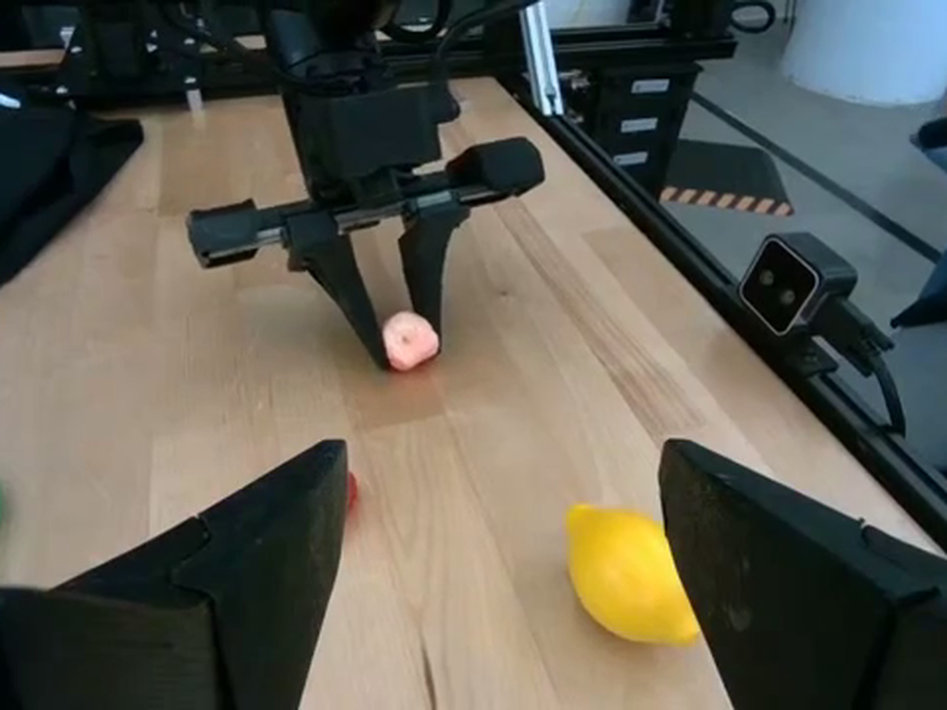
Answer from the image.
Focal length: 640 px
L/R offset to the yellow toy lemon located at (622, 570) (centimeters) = right: 5
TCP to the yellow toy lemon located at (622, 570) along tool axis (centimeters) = 9
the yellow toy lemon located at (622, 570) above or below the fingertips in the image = below
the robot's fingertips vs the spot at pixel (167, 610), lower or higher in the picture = higher
